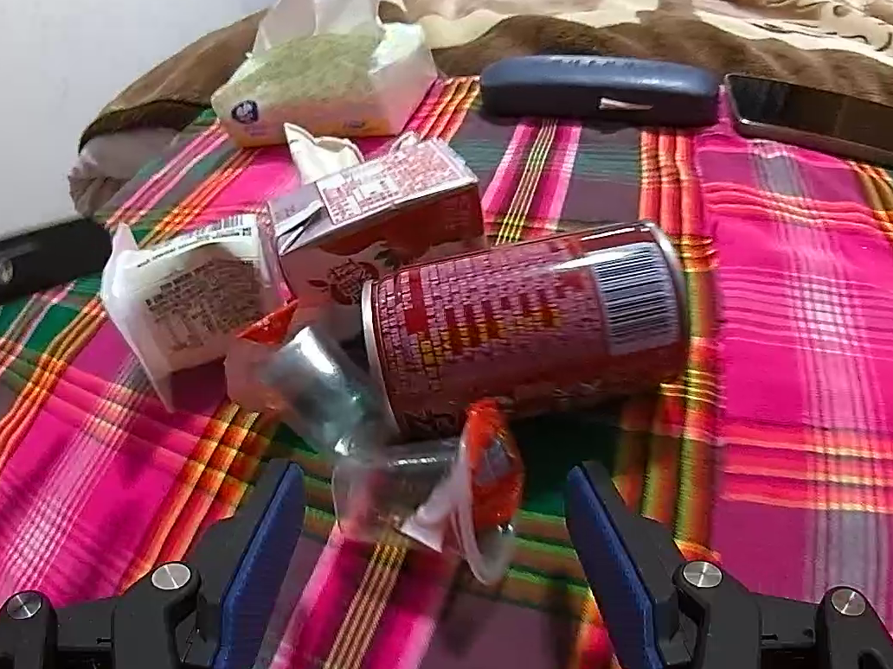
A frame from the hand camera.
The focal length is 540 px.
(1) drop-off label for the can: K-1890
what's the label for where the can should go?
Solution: the can should go to the spot labelled K-1890.
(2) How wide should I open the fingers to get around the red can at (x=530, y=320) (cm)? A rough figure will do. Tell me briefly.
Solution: A grasp on the red can at (x=530, y=320) requires a jaw opening of about 5 cm.
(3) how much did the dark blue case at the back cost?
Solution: i can't tell what the case cost from a photo.
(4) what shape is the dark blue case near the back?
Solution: long with rounded ends
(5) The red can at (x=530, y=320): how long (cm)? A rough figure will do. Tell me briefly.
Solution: The estimated length of the red can at (x=530, y=320) is 8 cm.
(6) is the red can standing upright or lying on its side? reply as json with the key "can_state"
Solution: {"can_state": "lying on its side"}
